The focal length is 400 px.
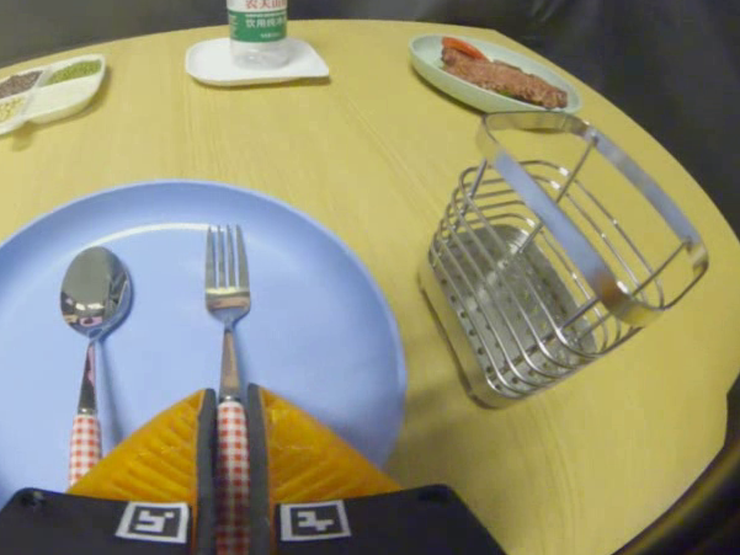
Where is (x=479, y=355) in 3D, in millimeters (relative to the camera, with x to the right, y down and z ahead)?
(50, 39, 172)

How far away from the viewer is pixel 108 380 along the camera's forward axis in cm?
13.9

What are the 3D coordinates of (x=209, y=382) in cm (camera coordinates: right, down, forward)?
(-6.3, 5.1, 15.2)

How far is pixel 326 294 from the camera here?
18.0cm

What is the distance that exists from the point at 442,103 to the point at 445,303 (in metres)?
0.273

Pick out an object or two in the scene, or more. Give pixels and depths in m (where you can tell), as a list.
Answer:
- fork (225, 272): 0.182 m
- spoon (94, 294): 0.150 m
- wire cutlery holder (557, 260)
- blue plate (305, 334): 0.172 m

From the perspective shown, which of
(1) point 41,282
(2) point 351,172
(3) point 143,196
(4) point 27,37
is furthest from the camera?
(4) point 27,37

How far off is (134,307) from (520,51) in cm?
73.7

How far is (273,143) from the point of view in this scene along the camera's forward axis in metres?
0.275

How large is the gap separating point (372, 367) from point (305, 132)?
21.9cm

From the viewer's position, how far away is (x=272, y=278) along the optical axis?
0.186 meters

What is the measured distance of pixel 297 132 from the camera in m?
0.288

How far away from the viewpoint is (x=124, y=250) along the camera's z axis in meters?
0.178

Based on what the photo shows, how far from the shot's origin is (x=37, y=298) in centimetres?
14.8

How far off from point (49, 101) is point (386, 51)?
0.405m

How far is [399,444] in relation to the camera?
0.517 ft

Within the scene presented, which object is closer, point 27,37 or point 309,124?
point 309,124

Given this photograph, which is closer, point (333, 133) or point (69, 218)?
point (69, 218)
